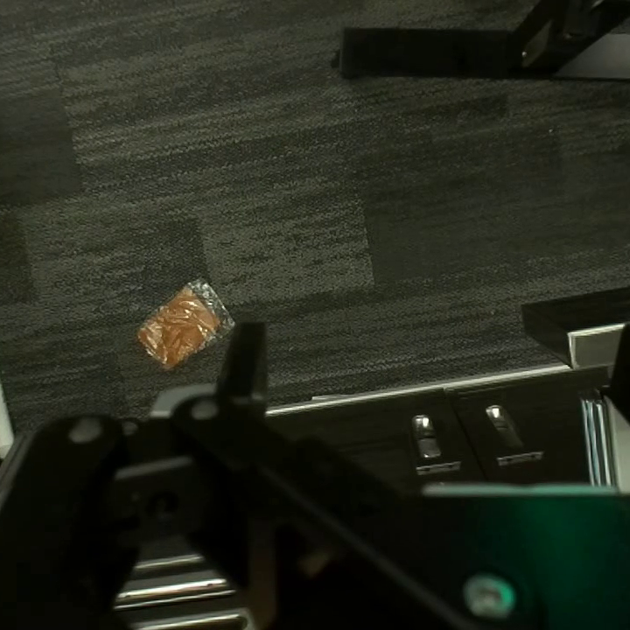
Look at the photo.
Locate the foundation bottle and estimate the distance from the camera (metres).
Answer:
I can't answer that: there isn't a foundation bottle in the photo.
